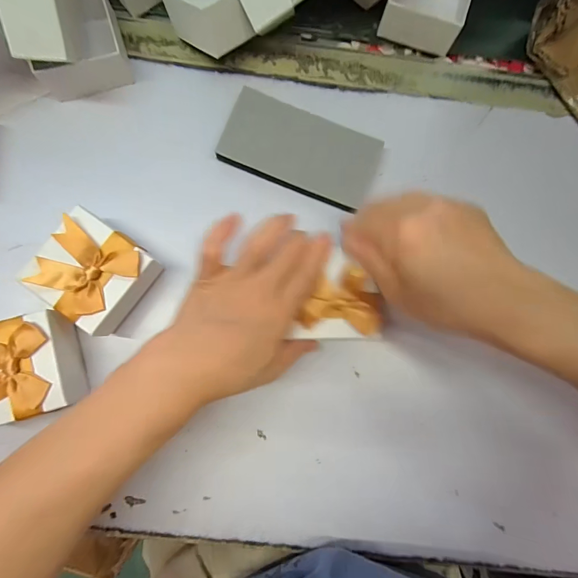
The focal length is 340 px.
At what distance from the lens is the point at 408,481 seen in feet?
0.912

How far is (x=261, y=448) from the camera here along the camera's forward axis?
0.273 m

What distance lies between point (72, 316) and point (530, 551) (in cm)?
39.6

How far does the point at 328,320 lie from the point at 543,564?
262 mm

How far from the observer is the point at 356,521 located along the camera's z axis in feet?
0.880

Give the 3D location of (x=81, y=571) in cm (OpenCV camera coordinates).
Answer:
(-35.5, 48.3, 58.6)

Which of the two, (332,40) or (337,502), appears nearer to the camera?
(337,502)

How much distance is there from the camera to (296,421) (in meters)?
0.277

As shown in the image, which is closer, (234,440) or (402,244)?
(402,244)

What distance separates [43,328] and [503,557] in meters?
0.390

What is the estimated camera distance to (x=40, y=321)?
24.0 centimetres

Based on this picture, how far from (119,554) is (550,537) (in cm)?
69.0

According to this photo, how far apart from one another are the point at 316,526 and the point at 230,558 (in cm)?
9.7

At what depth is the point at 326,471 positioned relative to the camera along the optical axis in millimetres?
272

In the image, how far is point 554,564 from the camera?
273mm

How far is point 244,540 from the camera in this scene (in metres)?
0.264

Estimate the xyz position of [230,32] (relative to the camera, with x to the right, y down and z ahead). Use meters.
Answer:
(-0.045, -0.199, 0.267)

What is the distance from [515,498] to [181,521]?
0.268 metres

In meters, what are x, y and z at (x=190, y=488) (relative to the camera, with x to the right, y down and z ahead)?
(-0.076, 0.155, 0.266)

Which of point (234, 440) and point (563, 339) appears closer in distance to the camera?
point (563, 339)

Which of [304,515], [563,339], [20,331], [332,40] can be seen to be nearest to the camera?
[563,339]

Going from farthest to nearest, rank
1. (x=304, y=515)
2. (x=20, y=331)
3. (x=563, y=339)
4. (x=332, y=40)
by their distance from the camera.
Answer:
(x=332, y=40)
(x=304, y=515)
(x=20, y=331)
(x=563, y=339)

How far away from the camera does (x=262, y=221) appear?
9.12 inches
